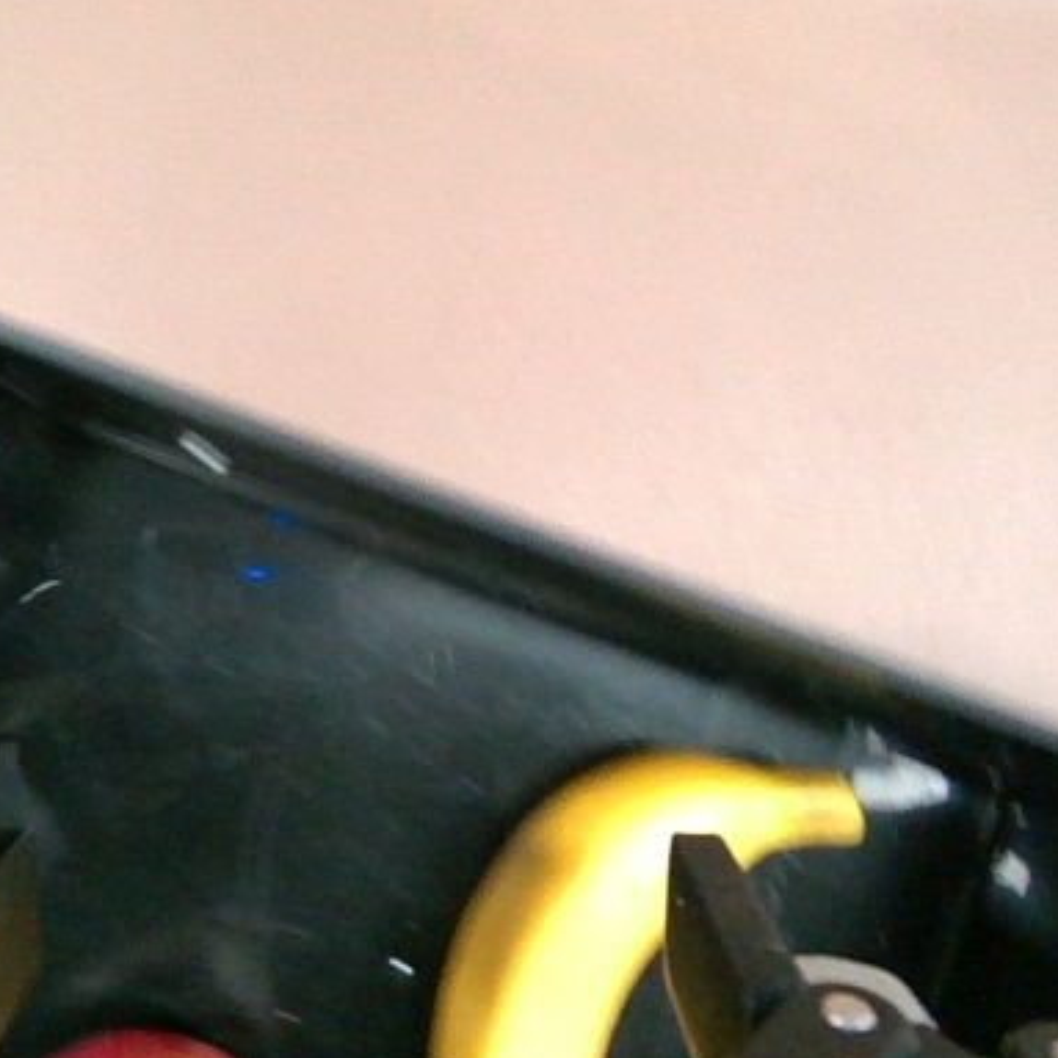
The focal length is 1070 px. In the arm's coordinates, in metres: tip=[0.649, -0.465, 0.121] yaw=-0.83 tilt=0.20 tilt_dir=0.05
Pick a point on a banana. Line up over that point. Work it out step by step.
Banana: pixel (562, 926)
Where the gripper would land: (326, 752)
Gap right in the picture ≈ 0.056 m
Gap up in the picture ≈ -0.041 m
Picture right, in the arm's axes = (cos(yaw), sin(yaw)) = (cos(-0.83), sin(-0.83)) = (0.675, -0.738)
Picture up, in the arm's axes = (-sin(yaw), cos(yaw)) = (0.738, 0.675)
Move = gap right × picture right + gap up × picture up = 0.056 × (0.675, -0.738) + (-0.041) × (0.738, 0.675) = (0.008, -0.069) m
Target = tip + move = (0.649, -0.465) + (0.008, -0.069) = (0.657, -0.534) m
Distance to move = √(0.008² + (-0.069)²) = 0.069 m
Lined up before the move (within 0.02 m)? 0.069 ≥ 0.02, so no
